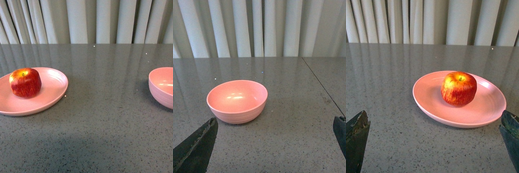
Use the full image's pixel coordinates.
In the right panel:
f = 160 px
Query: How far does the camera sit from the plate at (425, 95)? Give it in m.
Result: 0.370
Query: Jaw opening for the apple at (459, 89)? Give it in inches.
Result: 2.7
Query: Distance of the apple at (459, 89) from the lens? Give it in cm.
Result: 30.3
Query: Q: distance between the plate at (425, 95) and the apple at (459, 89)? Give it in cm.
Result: 9.2
